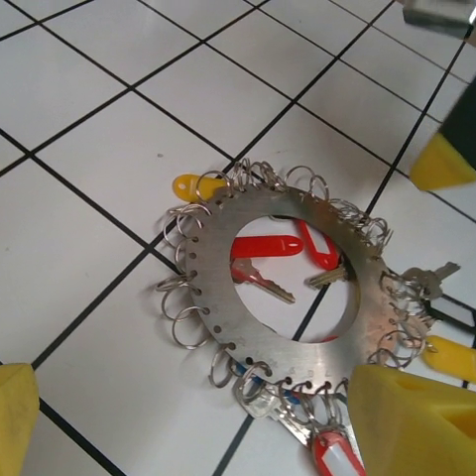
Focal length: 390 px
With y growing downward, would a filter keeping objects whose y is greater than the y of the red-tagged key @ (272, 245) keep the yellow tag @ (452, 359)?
Yes.

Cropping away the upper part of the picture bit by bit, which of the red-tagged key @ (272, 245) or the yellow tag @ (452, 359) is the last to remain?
The yellow tag.

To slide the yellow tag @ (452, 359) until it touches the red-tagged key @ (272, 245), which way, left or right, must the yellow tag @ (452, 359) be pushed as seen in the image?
Left.

